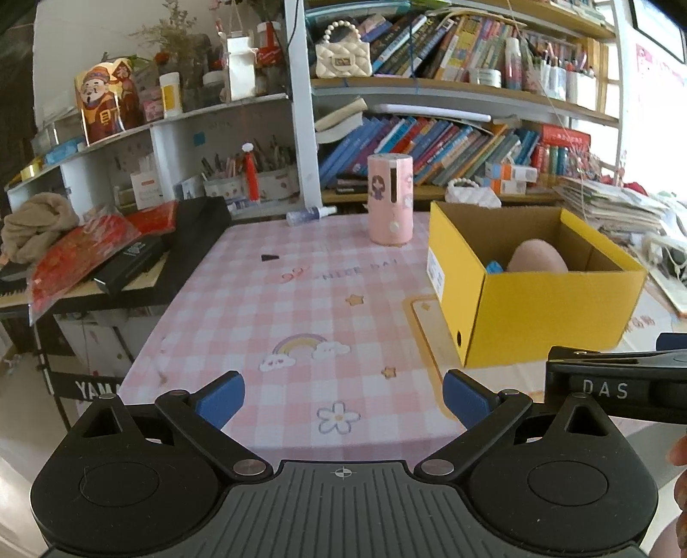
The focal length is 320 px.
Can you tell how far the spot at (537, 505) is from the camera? Close to 4.3 cm.
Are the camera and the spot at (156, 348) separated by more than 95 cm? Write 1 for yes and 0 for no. 0
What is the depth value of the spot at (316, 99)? Looks like 85.0 cm.
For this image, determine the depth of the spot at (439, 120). Close to 72.8 cm.
